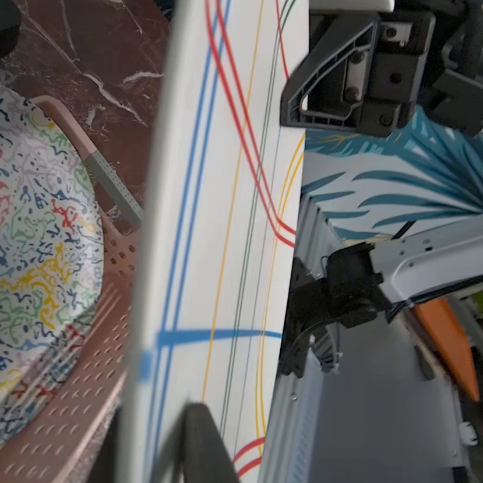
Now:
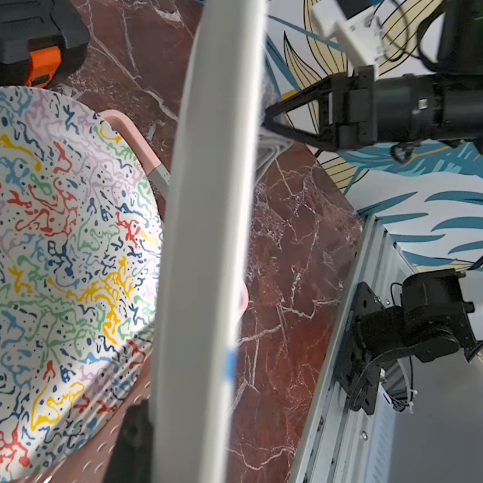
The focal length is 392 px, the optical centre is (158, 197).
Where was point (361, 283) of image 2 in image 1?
[295, 258]
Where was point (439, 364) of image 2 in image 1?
[362, 329]
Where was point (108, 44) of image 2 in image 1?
[44, 25]
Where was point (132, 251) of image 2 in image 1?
[69, 238]
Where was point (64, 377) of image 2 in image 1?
[0, 365]
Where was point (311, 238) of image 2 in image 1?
hidden
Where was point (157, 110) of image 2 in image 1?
[97, 94]
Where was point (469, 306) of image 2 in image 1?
[379, 277]
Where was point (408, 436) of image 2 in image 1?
[333, 394]
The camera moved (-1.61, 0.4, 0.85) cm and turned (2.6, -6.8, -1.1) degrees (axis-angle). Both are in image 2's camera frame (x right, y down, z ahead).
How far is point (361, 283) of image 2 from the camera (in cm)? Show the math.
In image 1: (295, 258)
Lens distortion: small, but non-square pixels can throw off triangulation
Depth ≈ 64.4 cm
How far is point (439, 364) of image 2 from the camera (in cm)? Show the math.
In image 1: (362, 329)
Lens distortion: small, but non-square pixels can throw off triangulation
Depth ≈ 68.9 cm
